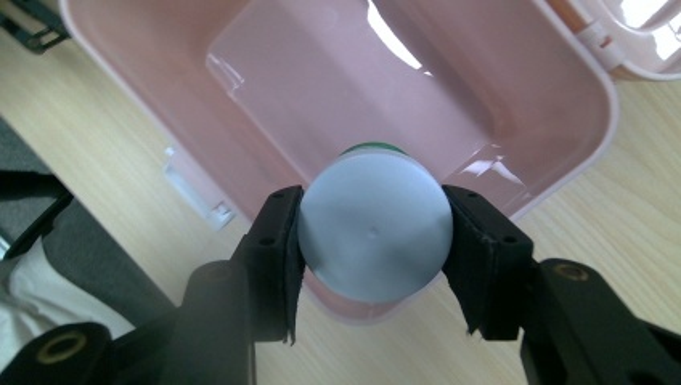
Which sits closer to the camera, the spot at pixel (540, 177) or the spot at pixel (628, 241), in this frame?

the spot at pixel (540, 177)

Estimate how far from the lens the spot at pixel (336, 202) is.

88 mm

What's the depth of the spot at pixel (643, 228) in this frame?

267 mm

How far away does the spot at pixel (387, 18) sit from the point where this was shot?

260 mm

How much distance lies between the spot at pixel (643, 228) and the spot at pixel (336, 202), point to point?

297 mm

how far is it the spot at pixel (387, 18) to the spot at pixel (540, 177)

166 mm

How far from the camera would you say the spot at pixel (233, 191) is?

177 mm

